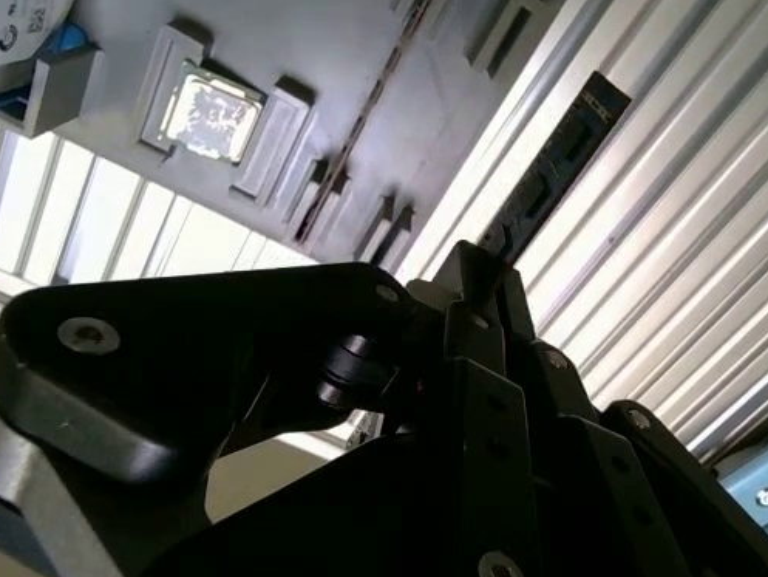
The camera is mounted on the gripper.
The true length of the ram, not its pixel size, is 46 millimeters.
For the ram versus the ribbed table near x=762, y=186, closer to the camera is the ram.
